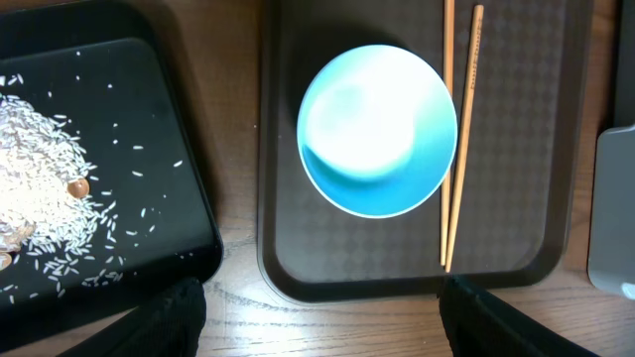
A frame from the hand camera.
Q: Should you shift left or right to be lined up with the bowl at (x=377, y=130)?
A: Right.
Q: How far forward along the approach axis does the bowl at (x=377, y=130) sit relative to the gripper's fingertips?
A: 190 mm.
